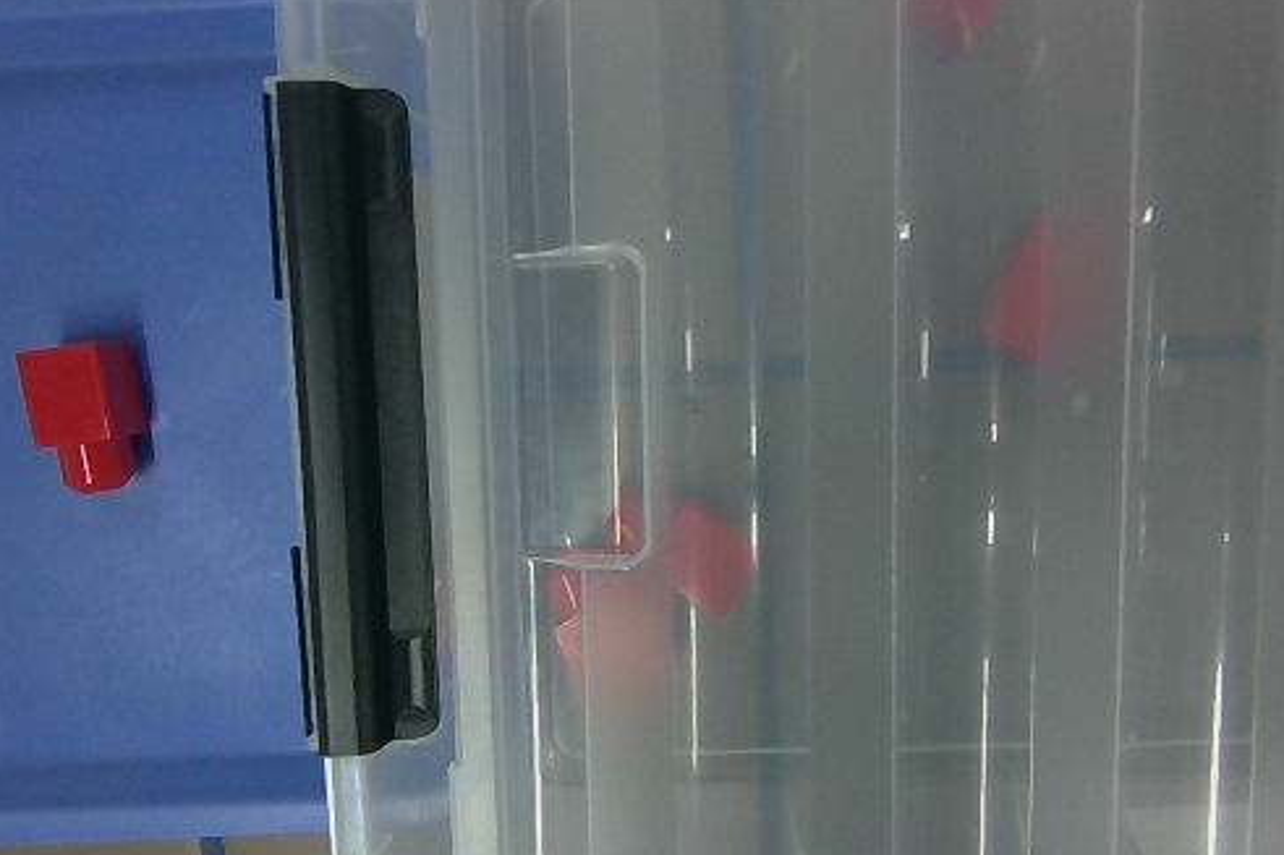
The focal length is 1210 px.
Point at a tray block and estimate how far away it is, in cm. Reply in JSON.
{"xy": [84, 403], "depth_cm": 45.6}
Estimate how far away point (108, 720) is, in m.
0.50
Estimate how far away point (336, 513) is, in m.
0.31
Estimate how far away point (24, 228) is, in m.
0.48
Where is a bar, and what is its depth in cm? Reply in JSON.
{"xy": [359, 409], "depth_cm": 31.1}
